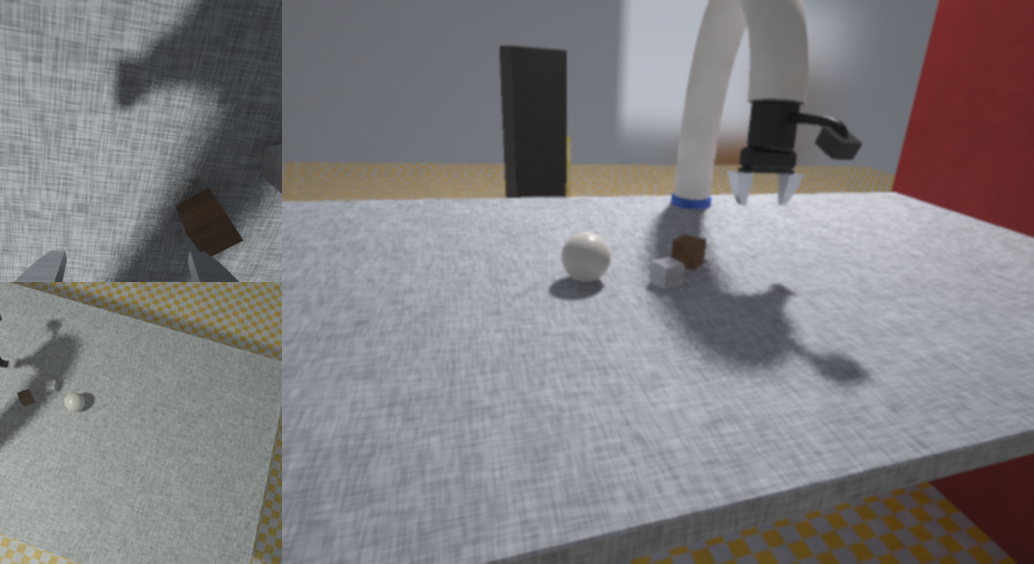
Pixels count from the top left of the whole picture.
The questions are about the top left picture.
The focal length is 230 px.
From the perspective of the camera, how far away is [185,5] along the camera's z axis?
0.569 feet

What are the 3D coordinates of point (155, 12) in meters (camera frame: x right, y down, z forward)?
(0.010, -0.096, 0.173)

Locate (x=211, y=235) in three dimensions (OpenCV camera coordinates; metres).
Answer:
(0.063, 0.085, 0.212)

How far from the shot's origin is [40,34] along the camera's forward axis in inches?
6.63

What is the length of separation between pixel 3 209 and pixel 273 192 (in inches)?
10.96

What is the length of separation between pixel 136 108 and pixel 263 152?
131 mm

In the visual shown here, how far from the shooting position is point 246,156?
23.0cm

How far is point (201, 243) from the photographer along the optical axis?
0.214 metres

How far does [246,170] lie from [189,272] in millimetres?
148

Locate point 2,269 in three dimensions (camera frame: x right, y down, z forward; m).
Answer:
(-0.159, 0.147, 0.253)

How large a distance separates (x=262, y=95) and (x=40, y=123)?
0.636 ft

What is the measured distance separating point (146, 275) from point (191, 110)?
0.682 ft

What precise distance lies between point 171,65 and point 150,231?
17.4 centimetres

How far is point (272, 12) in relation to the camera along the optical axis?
0.599 ft

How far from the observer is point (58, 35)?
170 mm

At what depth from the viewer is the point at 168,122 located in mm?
207

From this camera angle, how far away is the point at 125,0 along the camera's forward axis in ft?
0.548

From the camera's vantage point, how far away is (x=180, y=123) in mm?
209
